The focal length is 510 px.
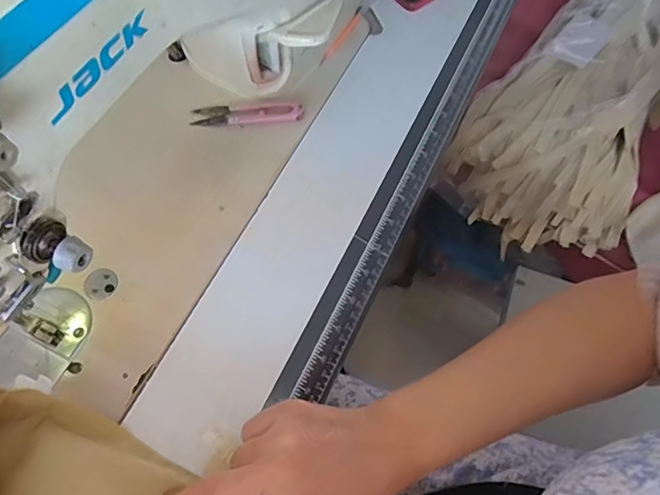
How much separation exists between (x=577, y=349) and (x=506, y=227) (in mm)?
441

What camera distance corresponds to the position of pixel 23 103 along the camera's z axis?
0.742ft

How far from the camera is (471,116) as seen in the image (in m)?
0.684

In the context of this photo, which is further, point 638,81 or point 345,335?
point 638,81

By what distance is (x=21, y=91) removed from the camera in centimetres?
22.3

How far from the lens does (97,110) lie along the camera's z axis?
26.9 centimetres

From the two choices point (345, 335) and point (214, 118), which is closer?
point (345, 335)

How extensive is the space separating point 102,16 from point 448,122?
1.052 feet

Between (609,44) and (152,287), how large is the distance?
66.8 cm

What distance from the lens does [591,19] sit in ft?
2.313

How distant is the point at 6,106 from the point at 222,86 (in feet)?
0.899

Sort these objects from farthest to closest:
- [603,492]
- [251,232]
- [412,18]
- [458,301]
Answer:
[458,301]
[412,18]
[251,232]
[603,492]

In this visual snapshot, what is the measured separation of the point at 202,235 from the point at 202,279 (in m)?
0.040

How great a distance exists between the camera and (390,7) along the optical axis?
0.530m

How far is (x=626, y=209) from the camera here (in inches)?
25.71

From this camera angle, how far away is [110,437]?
1.078ft

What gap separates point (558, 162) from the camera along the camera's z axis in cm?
65.2

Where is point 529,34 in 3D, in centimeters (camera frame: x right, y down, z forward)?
(28.6, -30.4, 73.7)

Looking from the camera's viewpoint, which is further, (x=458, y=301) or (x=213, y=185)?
(x=458, y=301)

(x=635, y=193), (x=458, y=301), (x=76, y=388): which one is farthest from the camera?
(x=458, y=301)

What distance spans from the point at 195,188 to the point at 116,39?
174 mm

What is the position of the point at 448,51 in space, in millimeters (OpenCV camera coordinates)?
(119, -197, 517)

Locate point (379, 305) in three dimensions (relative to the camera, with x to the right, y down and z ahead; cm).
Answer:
(10.6, 12.5, 110.4)
